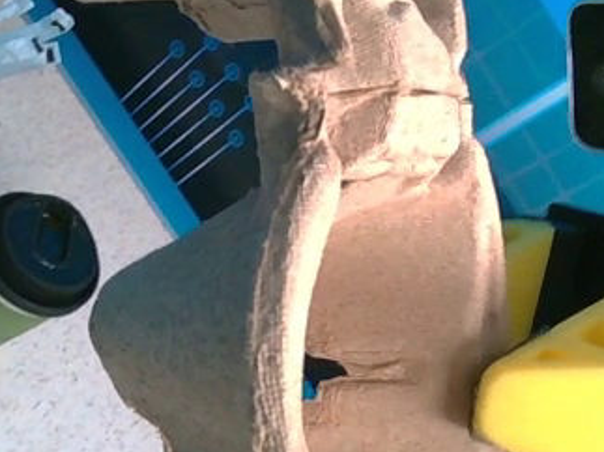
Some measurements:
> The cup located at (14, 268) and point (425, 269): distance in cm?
around 36.0 cm
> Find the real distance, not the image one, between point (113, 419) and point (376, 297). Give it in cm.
around 49.2 cm
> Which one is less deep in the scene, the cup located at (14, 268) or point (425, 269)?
point (425, 269)
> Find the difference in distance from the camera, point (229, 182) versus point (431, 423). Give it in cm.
around 63.8 cm
